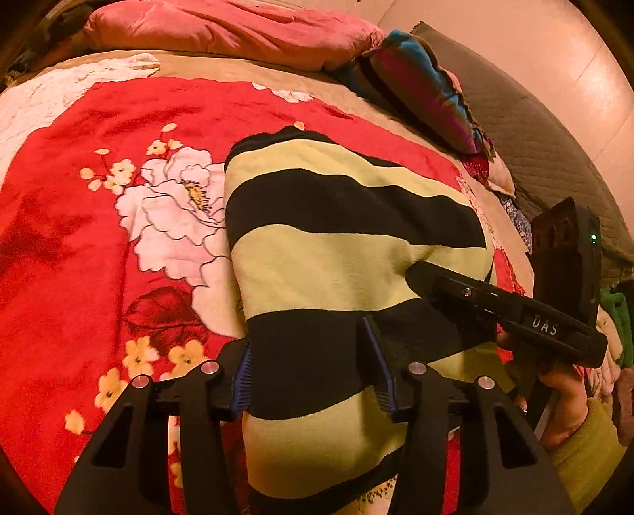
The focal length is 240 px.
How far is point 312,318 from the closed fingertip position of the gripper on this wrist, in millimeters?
27

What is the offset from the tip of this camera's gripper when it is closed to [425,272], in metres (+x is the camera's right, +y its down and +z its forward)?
(0.068, -0.028, 0.008)

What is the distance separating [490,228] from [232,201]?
61.2 cm

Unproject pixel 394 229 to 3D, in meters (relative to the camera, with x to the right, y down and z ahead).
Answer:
(0.048, -0.019, 0.142)

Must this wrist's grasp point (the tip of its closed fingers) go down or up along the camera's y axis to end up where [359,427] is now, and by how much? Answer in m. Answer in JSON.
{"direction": "down", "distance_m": 0.041}

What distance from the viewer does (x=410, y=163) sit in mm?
423

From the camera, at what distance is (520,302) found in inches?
3.46

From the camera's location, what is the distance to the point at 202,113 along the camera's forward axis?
0.243 metres

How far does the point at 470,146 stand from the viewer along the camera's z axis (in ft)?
2.244

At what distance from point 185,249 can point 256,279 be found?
0.327ft

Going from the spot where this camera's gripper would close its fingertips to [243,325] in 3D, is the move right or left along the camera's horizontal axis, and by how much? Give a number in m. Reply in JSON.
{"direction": "left", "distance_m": 0.051}

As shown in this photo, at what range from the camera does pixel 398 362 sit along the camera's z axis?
81 millimetres

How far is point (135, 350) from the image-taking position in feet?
0.386

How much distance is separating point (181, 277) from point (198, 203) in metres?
0.073

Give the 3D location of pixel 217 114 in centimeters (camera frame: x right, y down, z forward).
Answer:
(-12.5, -18.9, 25.3)

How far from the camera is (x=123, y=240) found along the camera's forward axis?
147mm

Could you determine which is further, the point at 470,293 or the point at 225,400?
the point at 470,293

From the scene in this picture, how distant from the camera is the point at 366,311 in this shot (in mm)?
124

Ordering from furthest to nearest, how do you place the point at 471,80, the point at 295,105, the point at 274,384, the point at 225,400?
the point at 471,80
the point at 295,105
the point at 274,384
the point at 225,400

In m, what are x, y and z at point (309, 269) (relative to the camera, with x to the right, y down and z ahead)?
(-0.003, 0.004, 0.116)

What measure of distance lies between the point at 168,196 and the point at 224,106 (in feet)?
0.568

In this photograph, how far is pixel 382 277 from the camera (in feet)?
0.432

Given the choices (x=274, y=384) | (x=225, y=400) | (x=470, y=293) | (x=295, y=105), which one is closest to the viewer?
(x=225, y=400)

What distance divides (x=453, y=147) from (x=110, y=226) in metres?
0.940

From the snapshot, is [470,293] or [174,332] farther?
[174,332]

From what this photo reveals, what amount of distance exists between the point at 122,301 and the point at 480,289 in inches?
8.95

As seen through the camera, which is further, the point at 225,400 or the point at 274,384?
the point at 274,384
